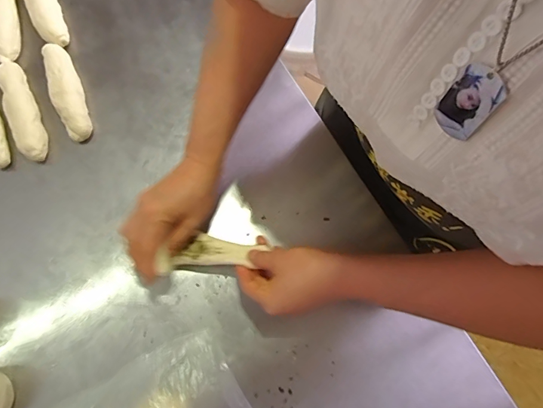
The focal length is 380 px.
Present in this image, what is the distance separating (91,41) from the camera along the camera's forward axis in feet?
1.81

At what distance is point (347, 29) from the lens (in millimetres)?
272

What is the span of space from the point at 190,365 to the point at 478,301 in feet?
0.94

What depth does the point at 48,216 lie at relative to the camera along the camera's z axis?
481 mm

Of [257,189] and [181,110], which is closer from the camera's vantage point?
[181,110]

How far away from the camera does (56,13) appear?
0.55 metres

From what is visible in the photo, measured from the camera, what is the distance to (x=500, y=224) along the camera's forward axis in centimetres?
26.7

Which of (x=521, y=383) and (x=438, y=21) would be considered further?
(x=521, y=383)

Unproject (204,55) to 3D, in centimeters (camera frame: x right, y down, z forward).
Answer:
(-7.0, -15.3, 39.1)

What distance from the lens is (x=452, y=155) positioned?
0.25m

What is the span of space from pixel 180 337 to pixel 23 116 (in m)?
0.36

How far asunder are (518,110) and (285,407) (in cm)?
37.6

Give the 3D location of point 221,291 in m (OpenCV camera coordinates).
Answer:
(-0.062, 0.107, 0.463)

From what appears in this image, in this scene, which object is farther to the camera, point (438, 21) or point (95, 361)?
point (95, 361)

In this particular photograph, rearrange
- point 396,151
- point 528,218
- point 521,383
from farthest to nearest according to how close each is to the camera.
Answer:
1. point 521,383
2. point 396,151
3. point 528,218

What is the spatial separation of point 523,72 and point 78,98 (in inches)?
19.76

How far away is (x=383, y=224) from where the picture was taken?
52.1cm

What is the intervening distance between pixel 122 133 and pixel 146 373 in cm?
31.3

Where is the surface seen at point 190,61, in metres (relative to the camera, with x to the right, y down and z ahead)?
(-0.119, -0.207, 0.546)

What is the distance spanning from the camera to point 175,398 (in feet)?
1.28

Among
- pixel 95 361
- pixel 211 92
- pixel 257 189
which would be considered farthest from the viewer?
pixel 257 189

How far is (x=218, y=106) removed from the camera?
395mm

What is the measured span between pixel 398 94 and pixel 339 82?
2.86 inches
